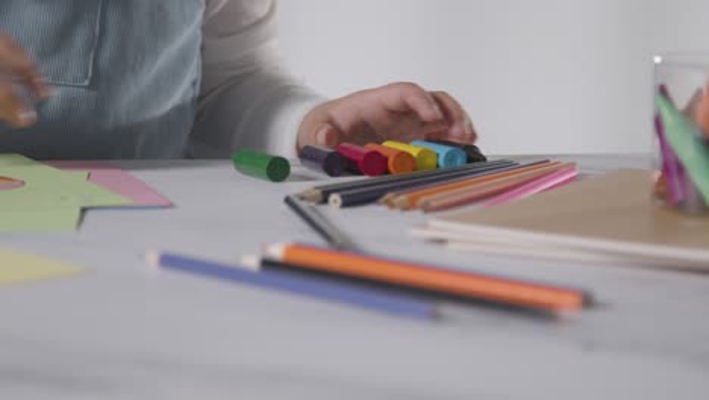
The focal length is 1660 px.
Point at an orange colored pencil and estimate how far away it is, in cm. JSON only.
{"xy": [429, 278], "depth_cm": 74.6}
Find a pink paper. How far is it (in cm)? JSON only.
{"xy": [115, 182], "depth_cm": 102.0}
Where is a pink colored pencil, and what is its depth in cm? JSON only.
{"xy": [534, 187], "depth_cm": 97.8}
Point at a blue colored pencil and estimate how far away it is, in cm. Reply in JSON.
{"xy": [297, 285], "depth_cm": 75.2}
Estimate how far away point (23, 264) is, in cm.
80.1
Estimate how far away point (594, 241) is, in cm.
80.5
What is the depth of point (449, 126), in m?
1.219
